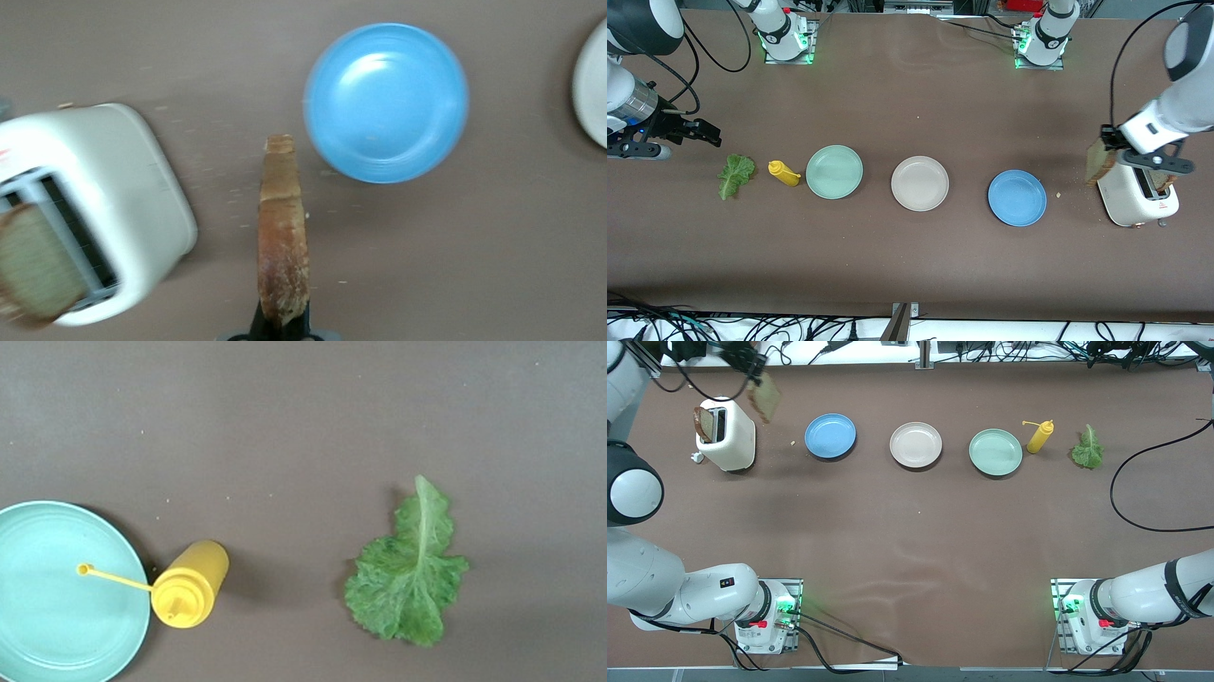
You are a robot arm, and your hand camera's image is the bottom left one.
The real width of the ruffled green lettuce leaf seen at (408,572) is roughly 10.3 cm.
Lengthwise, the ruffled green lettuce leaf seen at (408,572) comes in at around 15.7 cm.
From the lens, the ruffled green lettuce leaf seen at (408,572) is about 50.4 cm away.
